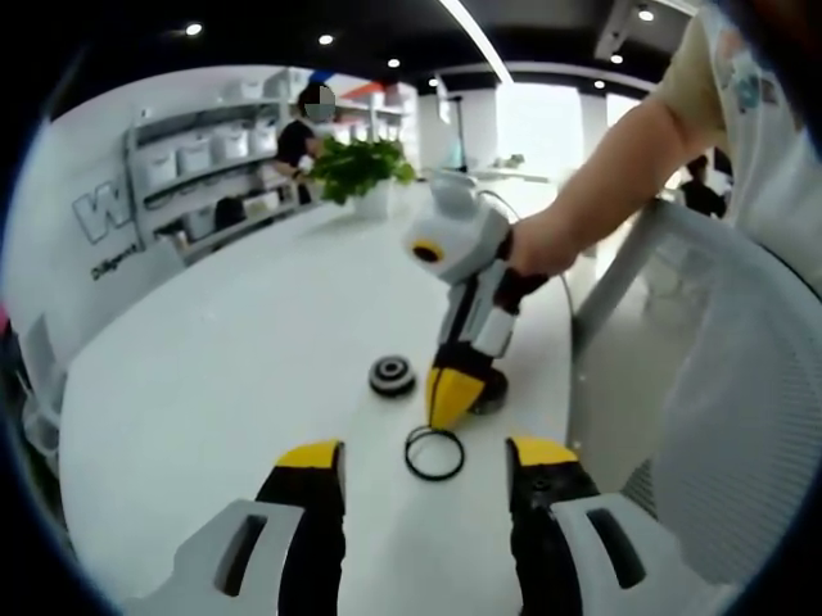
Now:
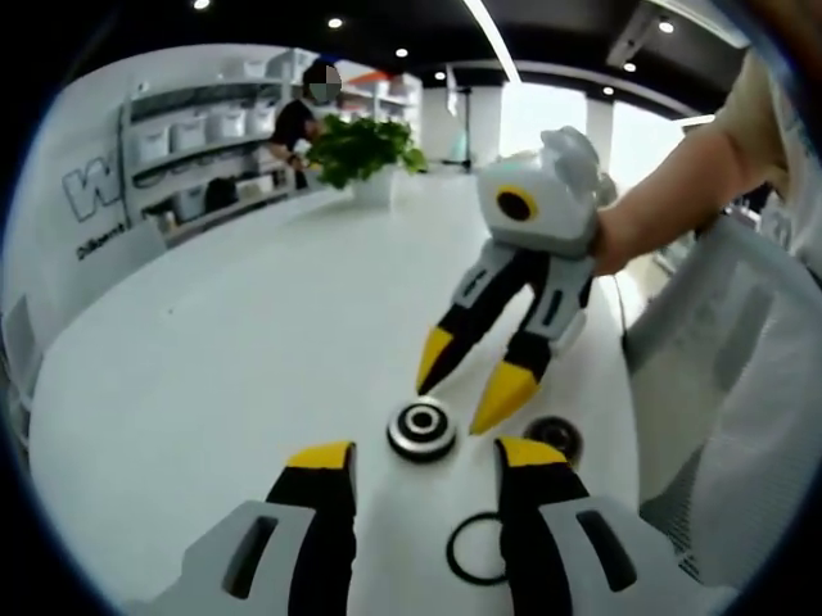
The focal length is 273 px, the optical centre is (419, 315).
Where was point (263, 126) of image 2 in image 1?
[266, 145]
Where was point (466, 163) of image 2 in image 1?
[463, 169]
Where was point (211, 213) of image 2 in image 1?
[221, 231]
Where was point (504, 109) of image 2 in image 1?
[498, 111]
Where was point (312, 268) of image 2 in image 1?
[320, 276]
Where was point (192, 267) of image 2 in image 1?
[213, 281]
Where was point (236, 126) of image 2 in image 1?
[239, 146]
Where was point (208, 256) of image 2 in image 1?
[227, 270]
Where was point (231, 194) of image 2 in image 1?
[239, 212]
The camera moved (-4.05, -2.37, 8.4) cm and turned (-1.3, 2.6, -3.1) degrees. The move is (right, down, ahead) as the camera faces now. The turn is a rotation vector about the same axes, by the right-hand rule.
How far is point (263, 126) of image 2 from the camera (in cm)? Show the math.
Same point in image 1: (266, 145)
Lens distortion: too large to triangulate
Depth ~ 157.9 cm
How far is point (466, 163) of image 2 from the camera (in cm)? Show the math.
Same point in image 1: (463, 169)
Lens distortion: too large to triangulate
Depth ~ 185.9 cm
